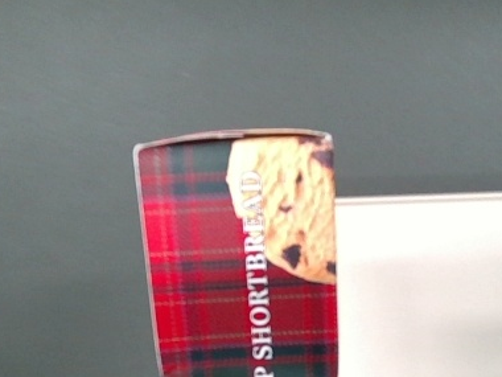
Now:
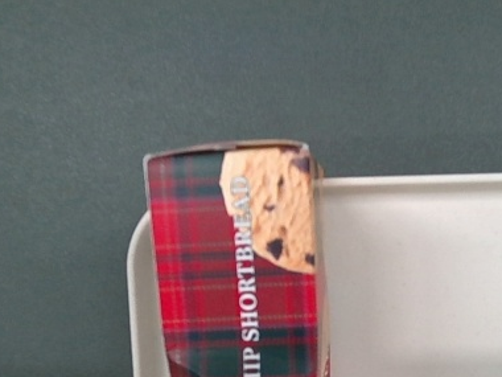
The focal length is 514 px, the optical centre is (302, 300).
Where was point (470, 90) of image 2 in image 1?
[359, 166]
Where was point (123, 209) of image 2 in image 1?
hidden
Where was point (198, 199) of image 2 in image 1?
moved
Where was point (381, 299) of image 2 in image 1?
hidden
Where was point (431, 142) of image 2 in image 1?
[343, 188]
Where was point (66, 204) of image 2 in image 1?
hidden
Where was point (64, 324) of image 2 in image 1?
hidden
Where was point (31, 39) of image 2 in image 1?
[159, 140]
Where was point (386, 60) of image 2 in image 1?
hidden
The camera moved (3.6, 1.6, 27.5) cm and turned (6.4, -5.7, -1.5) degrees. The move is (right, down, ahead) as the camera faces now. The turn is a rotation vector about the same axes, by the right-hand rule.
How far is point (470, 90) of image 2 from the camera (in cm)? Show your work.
Same point in image 1: (359, 166)
Lens distortion: small
Without the rotation = (359, 166) rotated by (-6.4, 5.7, 1.5) degrees = (412, 226)
Shift in y = 226 - 90 = 136 px
Pixels from centre = 226 - 300 = -74 px
Depth = (focal length * move down - pixels from centre * move ahead) / shift = (514 * 1.6 - (-74) * 27.5) / 136 = (822.4 - (-2035)) / 136 = 2857.4 / 136 = 21.0 cm
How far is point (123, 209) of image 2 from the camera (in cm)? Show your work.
Same point in image 1: hidden, so can't triangulate
Estimated depth ~ 22.0 cm
